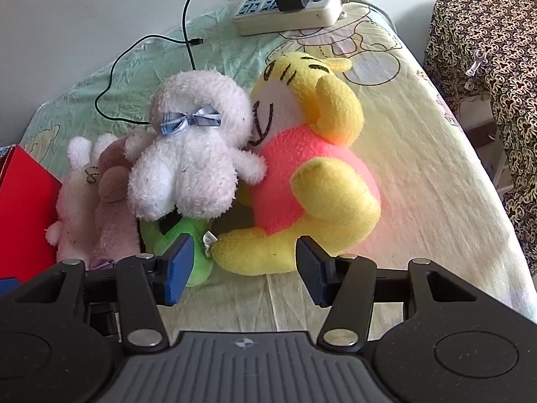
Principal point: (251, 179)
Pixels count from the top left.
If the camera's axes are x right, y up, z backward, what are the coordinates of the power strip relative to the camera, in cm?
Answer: (1.6, 20.8, -45.3)
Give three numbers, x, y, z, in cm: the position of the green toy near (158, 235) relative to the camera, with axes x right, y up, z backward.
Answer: (-6.5, -5.7, -23.7)
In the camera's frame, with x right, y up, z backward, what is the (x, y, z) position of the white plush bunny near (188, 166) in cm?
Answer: (-3.5, -0.5, -20.0)
